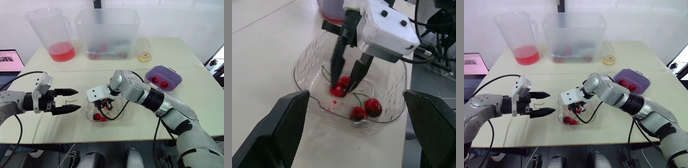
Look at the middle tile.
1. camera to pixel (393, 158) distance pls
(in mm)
207 mm
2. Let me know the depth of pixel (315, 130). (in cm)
20.5 cm
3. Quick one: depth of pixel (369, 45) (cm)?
10.4 cm
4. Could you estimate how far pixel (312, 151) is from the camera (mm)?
187 mm
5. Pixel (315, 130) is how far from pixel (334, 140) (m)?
0.031 m
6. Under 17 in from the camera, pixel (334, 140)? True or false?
True
